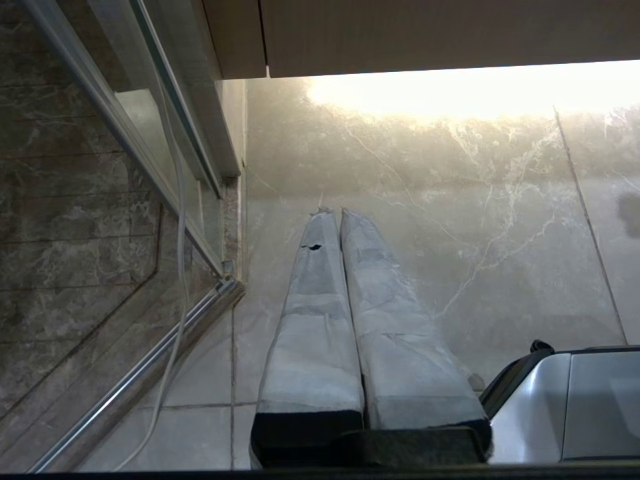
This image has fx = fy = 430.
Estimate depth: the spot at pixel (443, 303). Close to 67.7 cm.
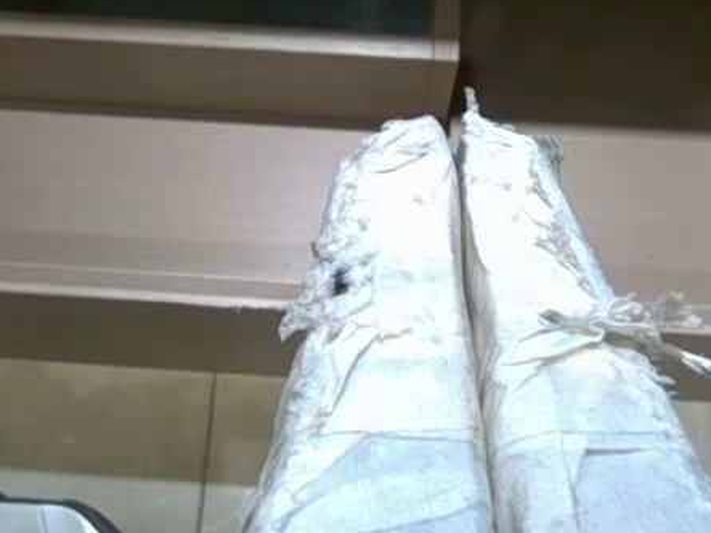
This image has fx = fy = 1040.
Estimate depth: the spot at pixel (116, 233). Close to 80.4 cm.
